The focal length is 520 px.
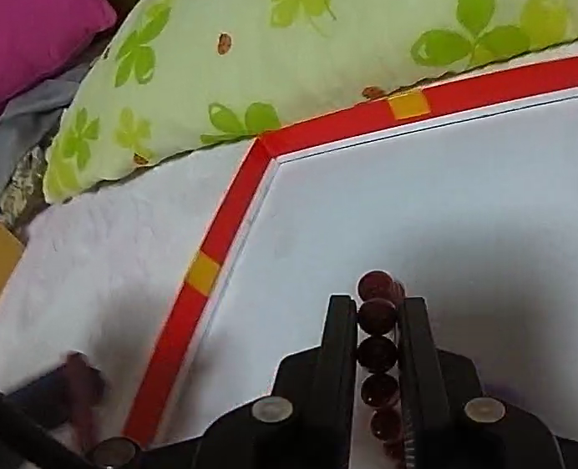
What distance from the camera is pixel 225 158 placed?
18.83 inches

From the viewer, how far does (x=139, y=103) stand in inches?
19.81

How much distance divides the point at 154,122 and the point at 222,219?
7.60 inches

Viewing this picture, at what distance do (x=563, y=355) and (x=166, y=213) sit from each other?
36.6 centimetres

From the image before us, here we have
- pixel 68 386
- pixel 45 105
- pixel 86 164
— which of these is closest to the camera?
pixel 68 386

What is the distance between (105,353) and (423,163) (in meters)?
0.275

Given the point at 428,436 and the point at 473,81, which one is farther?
the point at 473,81

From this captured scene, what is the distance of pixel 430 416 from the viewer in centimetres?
8.1

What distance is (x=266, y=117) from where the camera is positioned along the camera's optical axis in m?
0.436

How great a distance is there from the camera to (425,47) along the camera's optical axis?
1.139 ft

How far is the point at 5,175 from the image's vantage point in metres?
0.707

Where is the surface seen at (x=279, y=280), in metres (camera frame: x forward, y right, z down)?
(0.319, -0.006, 0.029)

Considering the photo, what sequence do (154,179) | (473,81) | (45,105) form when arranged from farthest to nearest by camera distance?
(45,105), (154,179), (473,81)

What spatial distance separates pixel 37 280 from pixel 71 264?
0.069 metres

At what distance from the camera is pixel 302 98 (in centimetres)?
41.0

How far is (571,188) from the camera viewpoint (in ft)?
0.777

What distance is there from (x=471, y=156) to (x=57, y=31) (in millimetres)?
747

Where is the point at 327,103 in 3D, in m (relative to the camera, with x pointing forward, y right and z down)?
(0.405, 0.030, -0.105)

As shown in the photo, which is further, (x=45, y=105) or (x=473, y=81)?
(x=45, y=105)

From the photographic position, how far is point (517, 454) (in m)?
0.067

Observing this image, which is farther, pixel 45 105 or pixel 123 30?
pixel 45 105

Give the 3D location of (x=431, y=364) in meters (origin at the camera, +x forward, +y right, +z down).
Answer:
(0.096, 0.027, 0.026)
